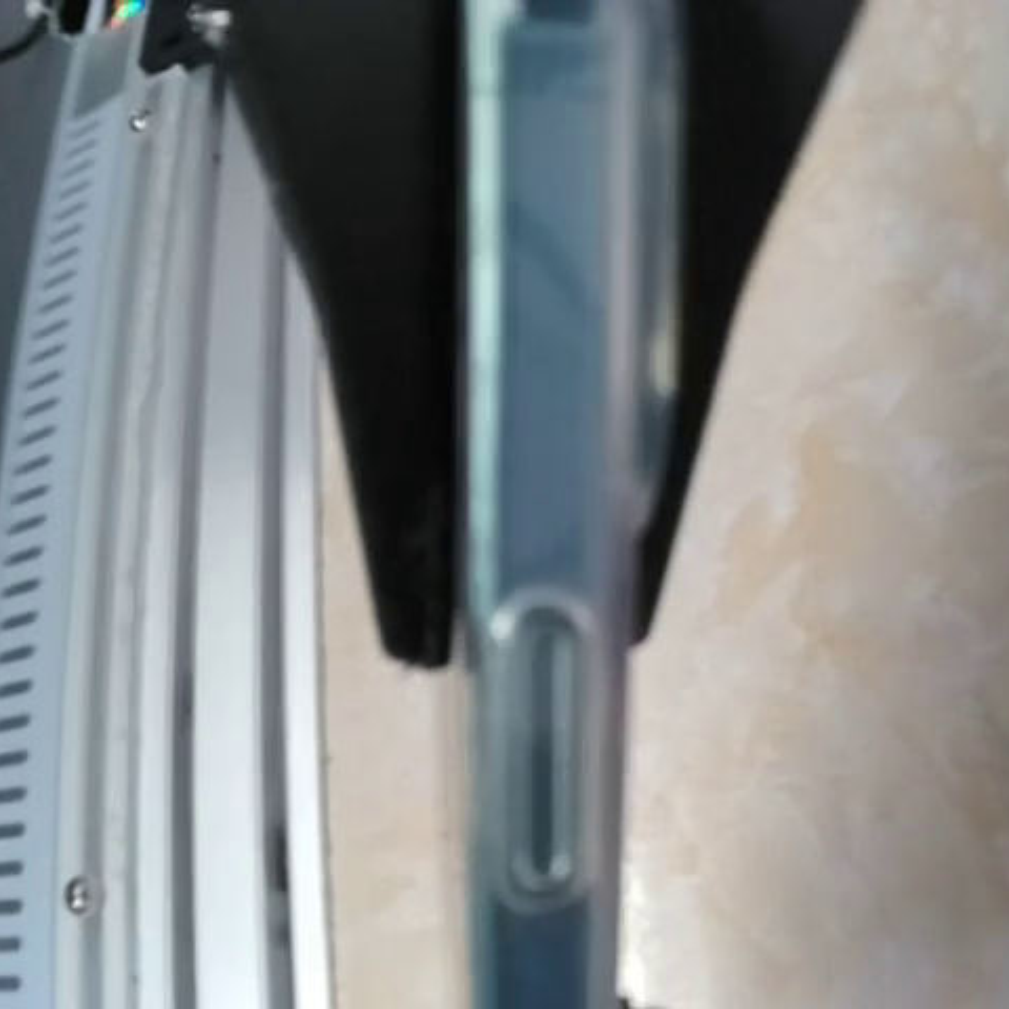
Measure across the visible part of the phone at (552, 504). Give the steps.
Real span ≈ 1.2 cm
Opposite edges: (465, 504), (648, 504)
Span in the image = 648 - 465 = 183 px
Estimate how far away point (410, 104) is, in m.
0.067
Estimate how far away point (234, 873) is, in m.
0.253
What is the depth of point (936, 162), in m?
0.245
